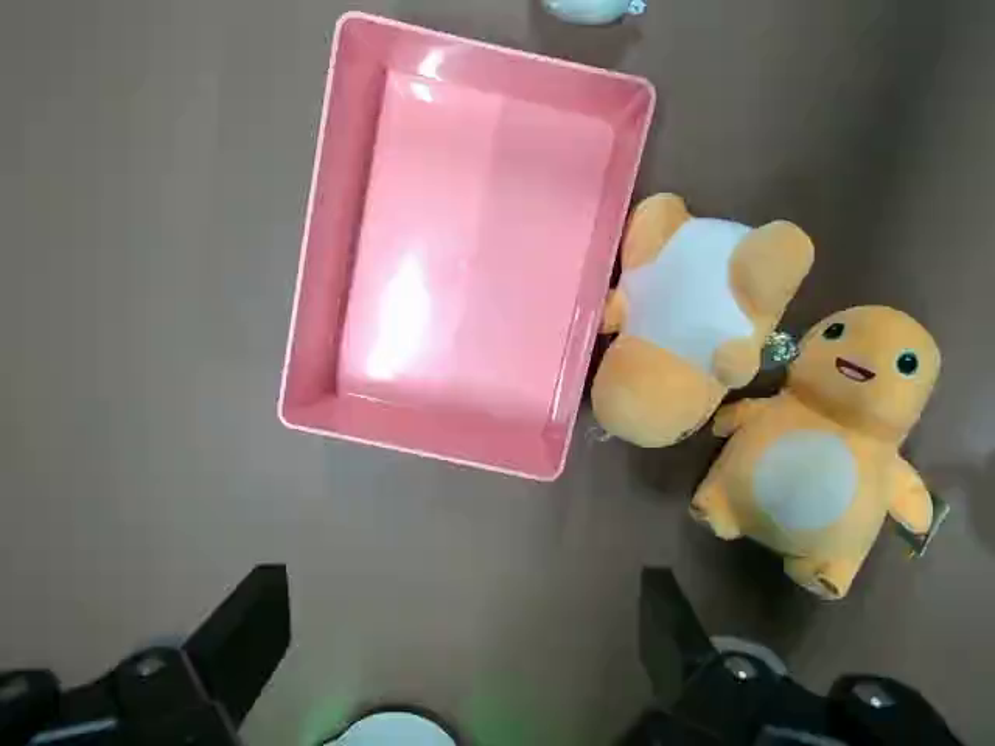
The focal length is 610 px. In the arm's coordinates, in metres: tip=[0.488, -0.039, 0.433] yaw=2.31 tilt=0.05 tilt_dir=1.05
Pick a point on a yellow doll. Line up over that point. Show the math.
Yellow doll: pixel (810, 474)
Where the gripper would land: (492, 356)
Error right in the picture: about 0.264 m
Error up in the picture: about -0.088 m
Picture right, in the arm's axes = (cos(yaw), sin(yaw)) = (cos(2.31), sin(2.31)) = (-0.674, 0.739)
Picture up, in the arm's axes = (-sin(yaw), cos(yaw)) = (-0.739, -0.674)
Move = error right * picture right + error up * picture up = 0.264 * (-0.674, 0.739) + (-0.088) * (-0.739, -0.674) = (-0.113, 0.254) m
Target = tip + move = (0.488, -0.039) + (-0.113, 0.254) = (0.375, 0.215) m
Distance to move = sqrt((-0.113)^2 + 0.254^2) = 0.278 m
Already lined up (within 0.02 m)? 0.278 >= 0.02, so no
